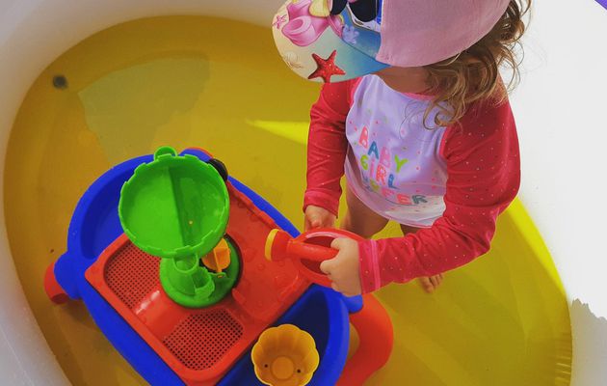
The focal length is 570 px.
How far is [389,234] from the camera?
1014 mm

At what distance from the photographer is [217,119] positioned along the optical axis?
110 centimetres

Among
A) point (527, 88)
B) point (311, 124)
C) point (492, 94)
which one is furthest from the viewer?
point (527, 88)

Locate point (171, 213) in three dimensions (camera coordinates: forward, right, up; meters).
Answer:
(0.63, -0.15, -0.02)

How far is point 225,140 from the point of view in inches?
42.5

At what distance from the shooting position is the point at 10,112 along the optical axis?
1.03 metres

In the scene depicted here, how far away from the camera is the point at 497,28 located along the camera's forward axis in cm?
49

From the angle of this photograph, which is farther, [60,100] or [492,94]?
[60,100]

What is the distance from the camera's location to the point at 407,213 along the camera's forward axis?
2.59ft

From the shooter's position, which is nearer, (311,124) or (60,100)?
(311,124)

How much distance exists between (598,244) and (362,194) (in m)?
0.38

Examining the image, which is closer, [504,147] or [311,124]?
[504,147]

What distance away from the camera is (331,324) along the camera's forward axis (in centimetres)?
77

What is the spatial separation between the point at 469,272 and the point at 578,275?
0.17 metres

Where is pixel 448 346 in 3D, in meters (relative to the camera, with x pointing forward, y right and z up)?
(0.95, 0.24, -0.26)

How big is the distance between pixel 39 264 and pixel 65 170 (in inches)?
7.0

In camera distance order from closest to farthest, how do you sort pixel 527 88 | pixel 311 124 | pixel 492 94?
pixel 492 94 < pixel 311 124 < pixel 527 88

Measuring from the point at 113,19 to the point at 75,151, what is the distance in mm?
287

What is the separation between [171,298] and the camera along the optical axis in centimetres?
75

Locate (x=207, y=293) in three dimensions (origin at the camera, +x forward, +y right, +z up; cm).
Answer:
(71, -12, -13)

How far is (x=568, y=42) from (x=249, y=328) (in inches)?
26.0

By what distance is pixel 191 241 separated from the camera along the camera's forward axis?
24.4 inches

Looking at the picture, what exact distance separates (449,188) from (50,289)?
644 millimetres
